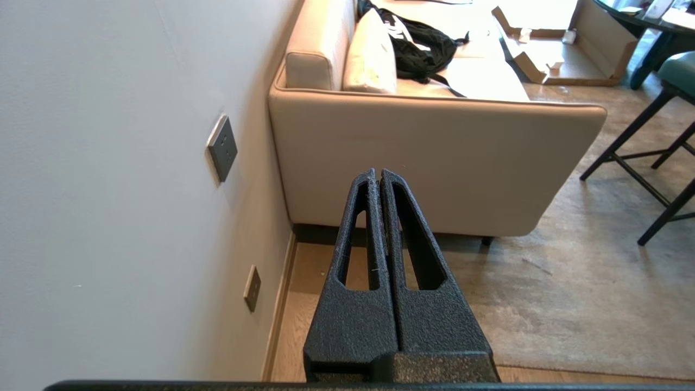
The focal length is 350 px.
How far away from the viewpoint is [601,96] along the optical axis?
2.108 meters

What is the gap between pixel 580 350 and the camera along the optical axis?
112.8cm

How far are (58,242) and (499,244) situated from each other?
138.4cm

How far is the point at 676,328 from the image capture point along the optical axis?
46.51 inches

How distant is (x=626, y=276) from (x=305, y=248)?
3.933ft

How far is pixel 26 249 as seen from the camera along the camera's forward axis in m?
0.269

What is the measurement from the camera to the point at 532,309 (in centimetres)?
121.6

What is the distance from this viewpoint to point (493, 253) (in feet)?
4.464

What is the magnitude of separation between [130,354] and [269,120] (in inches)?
25.53

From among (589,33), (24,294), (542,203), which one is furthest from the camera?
(589,33)

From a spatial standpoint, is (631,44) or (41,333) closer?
(41,333)

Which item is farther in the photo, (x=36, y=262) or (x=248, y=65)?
(x=248, y=65)

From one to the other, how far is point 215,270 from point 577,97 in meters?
2.292

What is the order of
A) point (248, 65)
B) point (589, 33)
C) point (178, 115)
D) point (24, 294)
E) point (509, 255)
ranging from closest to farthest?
point (24, 294) → point (178, 115) → point (248, 65) → point (509, 255) → point (589, 33)

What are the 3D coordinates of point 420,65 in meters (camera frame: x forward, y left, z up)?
(1.359, -0.283, 0.523)

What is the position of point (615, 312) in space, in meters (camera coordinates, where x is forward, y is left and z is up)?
(1.211, -0.925, -0.381)

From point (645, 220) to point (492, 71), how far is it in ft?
2.928

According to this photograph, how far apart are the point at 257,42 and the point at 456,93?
814 millimetres

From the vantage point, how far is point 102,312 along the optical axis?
1.164ft

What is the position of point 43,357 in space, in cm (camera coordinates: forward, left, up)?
(29.1, 24.8, -12.8)

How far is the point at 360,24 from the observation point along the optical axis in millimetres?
1215

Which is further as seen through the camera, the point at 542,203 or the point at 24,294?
the point at 542,203

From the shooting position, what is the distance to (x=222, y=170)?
0.607 meters
